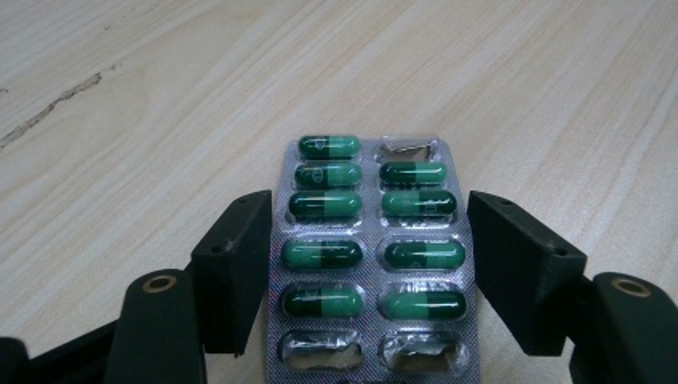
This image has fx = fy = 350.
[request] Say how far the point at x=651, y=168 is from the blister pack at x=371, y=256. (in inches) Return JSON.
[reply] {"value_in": 4.1}
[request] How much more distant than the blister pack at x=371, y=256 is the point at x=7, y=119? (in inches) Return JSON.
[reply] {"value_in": 1.3}
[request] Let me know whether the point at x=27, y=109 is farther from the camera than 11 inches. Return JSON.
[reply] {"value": false}
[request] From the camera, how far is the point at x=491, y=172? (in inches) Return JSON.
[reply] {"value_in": 4.8}
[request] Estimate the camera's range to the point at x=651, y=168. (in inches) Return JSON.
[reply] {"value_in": 4.7}
